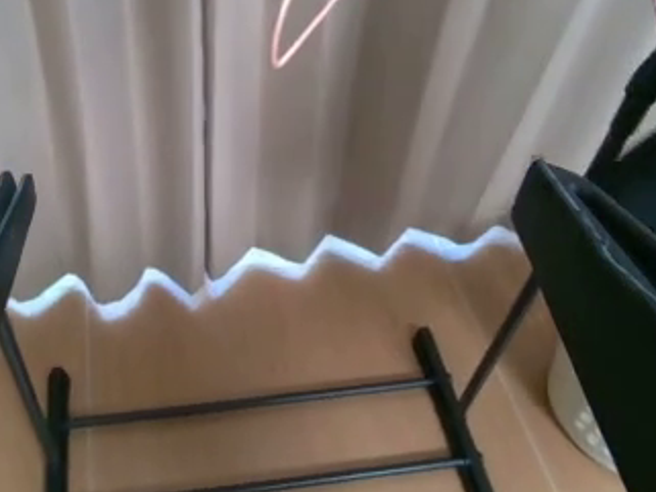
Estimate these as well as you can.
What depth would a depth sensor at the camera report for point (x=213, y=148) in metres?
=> 1.13 meters.
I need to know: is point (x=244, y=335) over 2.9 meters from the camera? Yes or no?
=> No.
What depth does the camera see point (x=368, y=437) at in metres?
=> 1.31 meters.
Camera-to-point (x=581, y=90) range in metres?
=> 1.34 meters.
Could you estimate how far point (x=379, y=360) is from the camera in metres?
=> 1.42 meters.
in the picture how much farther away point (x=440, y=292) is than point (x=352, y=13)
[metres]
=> 0.50 meters.
